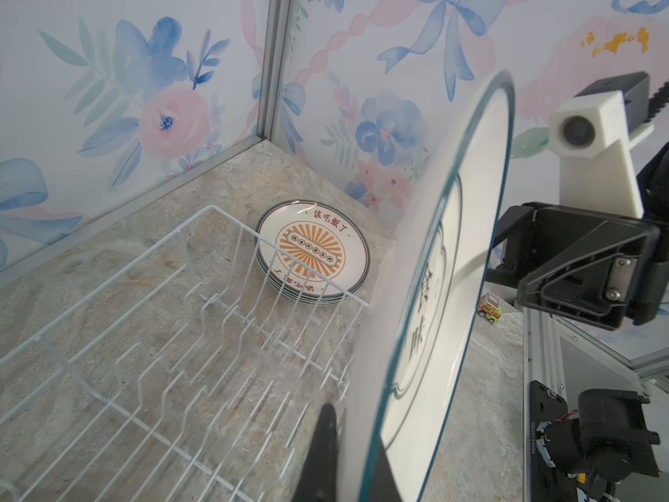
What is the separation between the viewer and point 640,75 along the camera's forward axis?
16.5 centimetres

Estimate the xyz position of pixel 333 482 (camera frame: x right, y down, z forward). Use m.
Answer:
(0.000, 0.049, 0.062)

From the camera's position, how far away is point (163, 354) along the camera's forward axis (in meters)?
0.352

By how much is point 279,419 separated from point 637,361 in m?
0.792

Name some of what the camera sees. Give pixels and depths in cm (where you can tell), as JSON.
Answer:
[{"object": "rack", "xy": [209, 313], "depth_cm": 39.8}, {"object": "plate", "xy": [439, 283]}]

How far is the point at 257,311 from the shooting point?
42.1 cm

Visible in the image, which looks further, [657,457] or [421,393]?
[657,457]

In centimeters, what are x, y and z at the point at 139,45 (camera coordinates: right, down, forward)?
(-25.5, -25.2, 38.5)

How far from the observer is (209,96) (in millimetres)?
527

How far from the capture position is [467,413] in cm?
42.8

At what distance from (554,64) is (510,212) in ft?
1.144

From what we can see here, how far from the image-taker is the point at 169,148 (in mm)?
507

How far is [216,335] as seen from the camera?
0.384 m

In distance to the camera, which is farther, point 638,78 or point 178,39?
point 178,39

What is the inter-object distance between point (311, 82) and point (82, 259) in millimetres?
505

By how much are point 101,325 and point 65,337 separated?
0.033 m

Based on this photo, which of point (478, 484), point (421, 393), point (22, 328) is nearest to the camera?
point (421, 393)

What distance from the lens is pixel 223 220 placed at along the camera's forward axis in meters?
0.500
